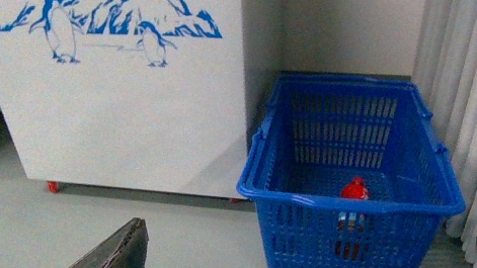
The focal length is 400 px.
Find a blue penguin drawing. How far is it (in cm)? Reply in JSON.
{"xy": [152, 40], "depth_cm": 69.6}
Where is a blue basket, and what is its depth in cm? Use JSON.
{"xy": [330, 129], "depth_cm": 99.2}
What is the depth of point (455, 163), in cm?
79.9
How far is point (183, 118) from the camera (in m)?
0.772
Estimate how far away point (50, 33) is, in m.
0.710
